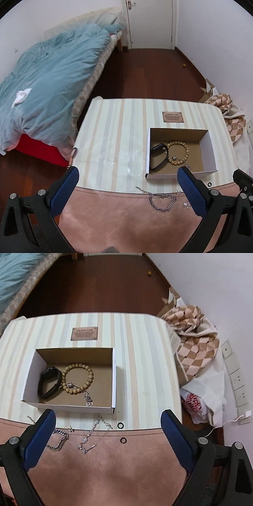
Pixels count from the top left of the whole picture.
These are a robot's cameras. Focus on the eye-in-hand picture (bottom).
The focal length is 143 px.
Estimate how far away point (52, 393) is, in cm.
30.2
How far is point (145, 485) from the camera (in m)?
0.22
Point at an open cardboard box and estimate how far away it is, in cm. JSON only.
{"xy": [114, 376], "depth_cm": 25.3}
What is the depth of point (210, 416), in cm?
52.2
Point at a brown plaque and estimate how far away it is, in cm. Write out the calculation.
Pixel: (85, 332)
Opposite edges: (71, 334), (97, 333)
Size in the image = √((97 − 71)² + (334 − 333)²) = 26 px
Real size ≈ 7.4 cm
Distance = focal length × real size / size in the image = 143 × 7.4 / 26 = 40.7 cm
